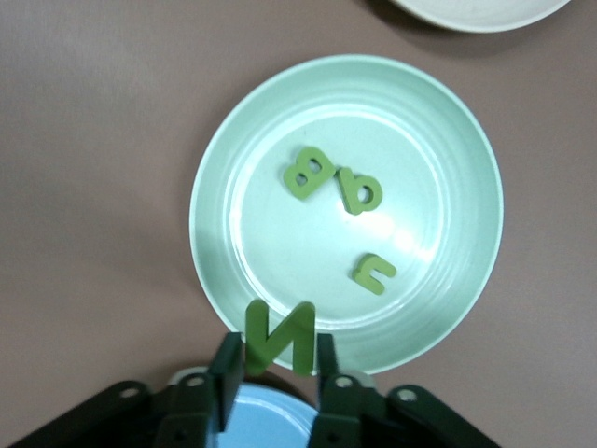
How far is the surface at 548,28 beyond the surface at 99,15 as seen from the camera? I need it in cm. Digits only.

4.3

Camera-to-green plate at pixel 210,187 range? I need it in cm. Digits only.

20.8

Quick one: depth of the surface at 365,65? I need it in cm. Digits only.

20.7

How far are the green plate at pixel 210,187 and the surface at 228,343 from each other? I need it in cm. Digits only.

9.4

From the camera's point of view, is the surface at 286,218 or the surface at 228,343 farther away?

surface at 286,218

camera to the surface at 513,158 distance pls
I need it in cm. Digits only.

26.0

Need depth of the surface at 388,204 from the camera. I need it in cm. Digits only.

24.2

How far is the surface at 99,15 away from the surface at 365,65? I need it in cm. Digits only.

15.5

